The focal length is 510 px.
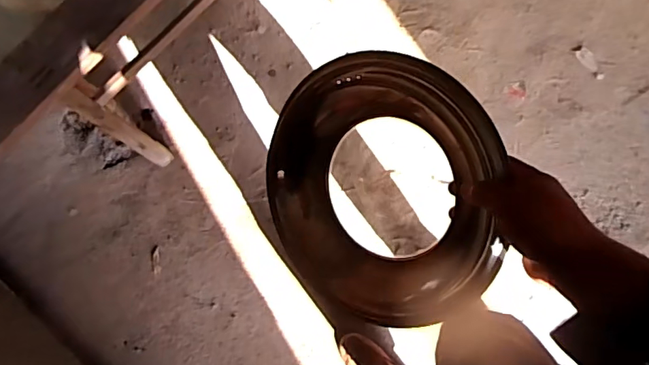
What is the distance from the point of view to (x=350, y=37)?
151.0 cm

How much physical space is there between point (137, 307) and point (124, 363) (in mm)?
156

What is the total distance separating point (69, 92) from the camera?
1094 millimetres

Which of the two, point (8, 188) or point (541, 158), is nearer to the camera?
point (541, 158)

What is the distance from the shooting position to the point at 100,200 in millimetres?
1514

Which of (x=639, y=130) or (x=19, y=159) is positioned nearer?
(x=639, y=130)

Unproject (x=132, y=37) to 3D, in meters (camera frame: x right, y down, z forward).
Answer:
(-0.587, -0.443, 1.546)

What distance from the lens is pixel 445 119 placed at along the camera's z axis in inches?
18.86

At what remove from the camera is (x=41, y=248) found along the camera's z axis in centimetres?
161.6

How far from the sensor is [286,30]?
1516 millimetres

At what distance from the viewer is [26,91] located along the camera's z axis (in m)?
1.077

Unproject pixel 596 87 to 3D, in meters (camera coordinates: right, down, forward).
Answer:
(0.741, -0.258, 1.378)

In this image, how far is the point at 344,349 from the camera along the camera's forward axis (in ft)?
4.417

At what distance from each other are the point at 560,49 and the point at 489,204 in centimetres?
115.9

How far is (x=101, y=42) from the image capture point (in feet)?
3.548

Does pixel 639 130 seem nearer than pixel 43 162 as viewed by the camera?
Yes

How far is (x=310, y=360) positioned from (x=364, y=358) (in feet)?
0.470

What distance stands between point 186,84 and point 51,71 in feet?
1.594

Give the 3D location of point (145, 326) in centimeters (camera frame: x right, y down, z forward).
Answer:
(-51.3, 41.2, 144.8)

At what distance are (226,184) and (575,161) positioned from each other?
97.0 centimetres

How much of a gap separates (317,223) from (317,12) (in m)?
1.092
